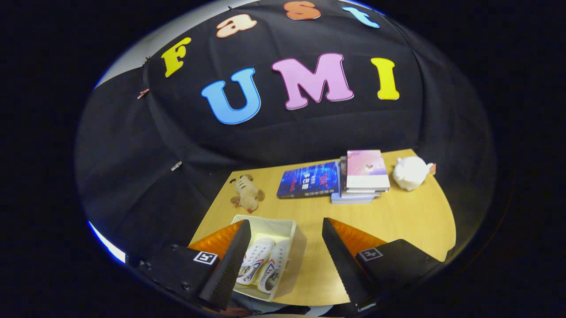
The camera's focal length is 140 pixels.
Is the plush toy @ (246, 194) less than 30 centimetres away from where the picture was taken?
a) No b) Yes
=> a
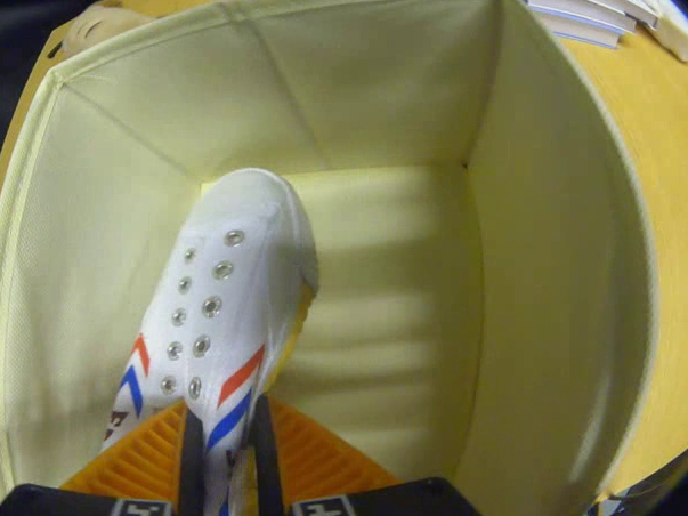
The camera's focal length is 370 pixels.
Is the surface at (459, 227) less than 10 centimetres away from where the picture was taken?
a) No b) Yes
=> a
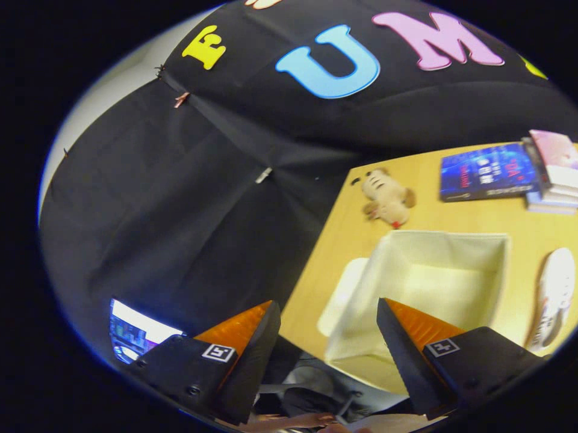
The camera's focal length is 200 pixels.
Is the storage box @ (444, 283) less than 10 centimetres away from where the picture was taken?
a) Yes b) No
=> b
